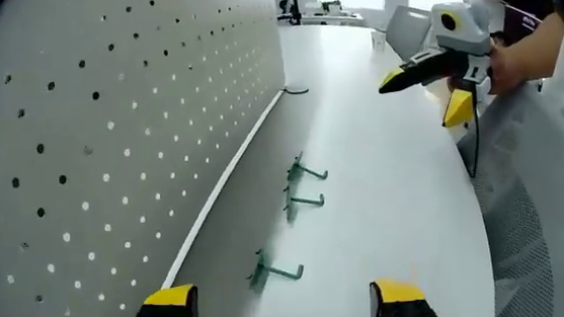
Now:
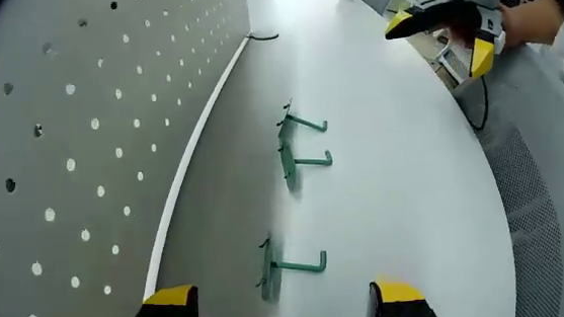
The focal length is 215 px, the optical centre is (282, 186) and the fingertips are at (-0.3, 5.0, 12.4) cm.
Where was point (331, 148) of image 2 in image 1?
[326, 192]
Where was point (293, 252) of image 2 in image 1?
[279, 261]
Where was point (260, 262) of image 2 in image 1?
[254, 264]
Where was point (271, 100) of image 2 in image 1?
[287, 152]
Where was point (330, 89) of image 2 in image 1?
[339, 144]
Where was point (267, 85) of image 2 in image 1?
[287, 139]
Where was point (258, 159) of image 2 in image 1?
[268, 194]
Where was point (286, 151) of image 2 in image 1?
[288, 191]
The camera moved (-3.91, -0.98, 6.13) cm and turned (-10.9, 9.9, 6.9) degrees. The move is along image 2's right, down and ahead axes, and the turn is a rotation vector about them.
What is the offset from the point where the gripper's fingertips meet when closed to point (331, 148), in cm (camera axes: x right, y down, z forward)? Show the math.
Same point in image 1: (326, 192)
Lens distortion: small
With the camera's turn undone = (326, 192) rotated by (10.9, -9.9, -6.9) degrees = (287, 148)
Parallax in x = 287 - 331 = -44 px
Pixels from centre = 287 - 282 = 5 px
Depth = (focal length × move right - pixels from centre × move ahead) / parallax = (215 × (-3.91) - 5 × 6.13) / (-44) = (-840.65 - 30.65) / (-44) = -871.3 / (-44) = 19.8 cm
Right of the camera ≈ 4.7 cm
Down from the camera ≈ -3.6 cm
Offset = (right, down, depth) - fingertips = (4.7, -3.6, 19.8) - (-0.3, 5.0, 12.4) = (5.0, -8.6, 7.4) cm
If I closed now, would that point be between the fingertips? no
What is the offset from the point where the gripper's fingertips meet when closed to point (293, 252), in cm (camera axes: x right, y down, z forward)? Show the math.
Same point in image 1: (279, 261)
Lens distortion: small
With the camera's turn undone = (279, 261) rotated by (10.9, -9.9, -6.9) degrees = (249, 220)
Parallax in x = 249 - 293 = -44 px
Pixels from centre = 249 - 282 = -33 px
Depth = (focal length × move right - pixels from centre × move ahead) / parallax = (215 × (-3.91) - (-33) × 6.13) / (-44) = (-840.65 - (-202.29)) / (-44) = -638.36 / (-44) = 14.5 cm
Right of the camera ≈ 0.8 cm
Down from the camera ≈ 4.6 cm
Offset = (right, down, depth) - fingertips = (0.8, 4.6, 14.5) - (-0.3, 5.0, 12.4) = (1.1, -0.4, 2.1) cm
If I closed now, would that point be between the fingertips? no
